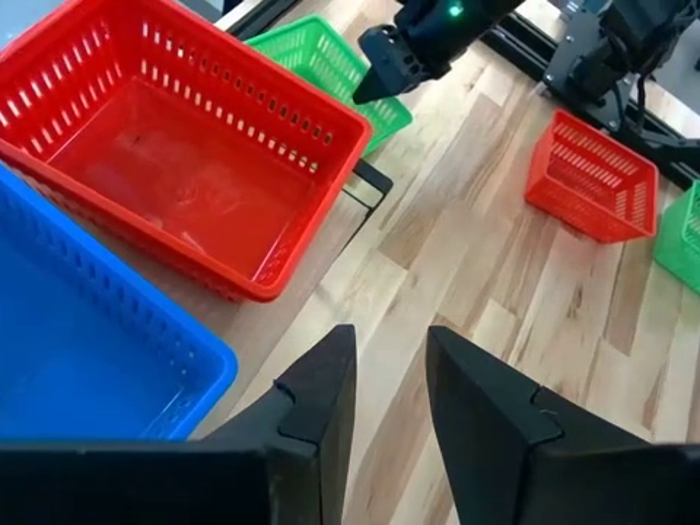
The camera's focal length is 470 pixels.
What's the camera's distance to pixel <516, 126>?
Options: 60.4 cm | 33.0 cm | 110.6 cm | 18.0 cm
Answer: 60.4 cm
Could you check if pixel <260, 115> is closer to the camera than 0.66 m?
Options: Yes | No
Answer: Yes
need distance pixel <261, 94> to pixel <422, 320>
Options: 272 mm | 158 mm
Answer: 272 mm
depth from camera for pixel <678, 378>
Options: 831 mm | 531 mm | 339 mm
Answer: 531 mm
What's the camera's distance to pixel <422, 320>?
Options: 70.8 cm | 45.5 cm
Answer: 45.5 cm
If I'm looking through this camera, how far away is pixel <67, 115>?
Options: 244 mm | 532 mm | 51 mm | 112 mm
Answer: 244 mm
